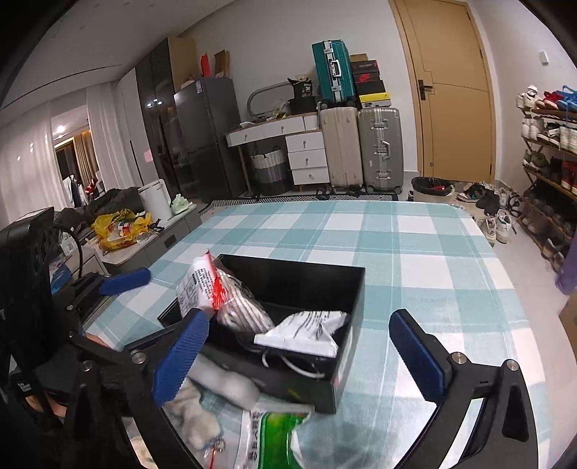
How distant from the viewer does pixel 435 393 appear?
56 millimetres

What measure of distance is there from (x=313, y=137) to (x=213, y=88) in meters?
1.272

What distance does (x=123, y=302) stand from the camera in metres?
0.328

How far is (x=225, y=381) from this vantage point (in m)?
0.159

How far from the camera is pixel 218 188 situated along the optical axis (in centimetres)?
232.7

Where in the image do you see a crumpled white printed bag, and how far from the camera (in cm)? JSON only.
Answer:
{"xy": [306, 333], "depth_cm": 17.1}

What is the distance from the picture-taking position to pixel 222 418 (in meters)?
0.156

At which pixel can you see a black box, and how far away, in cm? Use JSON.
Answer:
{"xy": [346, 346], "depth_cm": 13.9}

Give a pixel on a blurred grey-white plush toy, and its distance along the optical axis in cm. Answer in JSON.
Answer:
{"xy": [202, 412], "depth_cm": 15.0}

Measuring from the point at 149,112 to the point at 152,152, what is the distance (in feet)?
1.995

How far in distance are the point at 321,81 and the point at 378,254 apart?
178.2cm

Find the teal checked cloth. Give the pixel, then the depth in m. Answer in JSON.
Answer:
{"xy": [414, 253], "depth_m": 0.324}

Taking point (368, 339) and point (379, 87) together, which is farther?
point (379, 87)

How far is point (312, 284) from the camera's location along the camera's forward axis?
0.233 meters

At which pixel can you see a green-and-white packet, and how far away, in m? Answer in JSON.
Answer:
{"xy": [274, 437], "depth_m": 0.126}

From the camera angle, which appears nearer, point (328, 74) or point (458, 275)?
point (458, 275)

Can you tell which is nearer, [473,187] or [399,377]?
[399,377]

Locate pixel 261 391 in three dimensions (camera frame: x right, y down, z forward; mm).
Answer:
(-36, 133, 175)

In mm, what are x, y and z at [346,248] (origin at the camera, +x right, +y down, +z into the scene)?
(80, -3, 370)

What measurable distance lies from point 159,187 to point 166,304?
37.03 inches

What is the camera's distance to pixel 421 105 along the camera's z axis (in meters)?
1.570

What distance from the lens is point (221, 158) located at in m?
2.092
